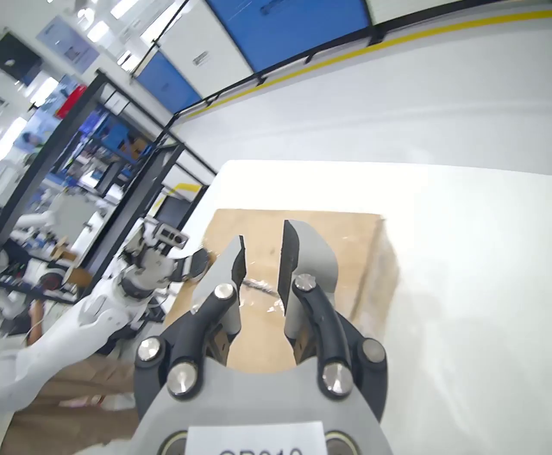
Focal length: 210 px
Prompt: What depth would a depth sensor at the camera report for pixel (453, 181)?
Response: 34.2cm.

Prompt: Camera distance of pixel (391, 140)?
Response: 117.8cm.

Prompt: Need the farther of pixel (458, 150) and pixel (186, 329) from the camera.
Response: Pixel (458, 150).

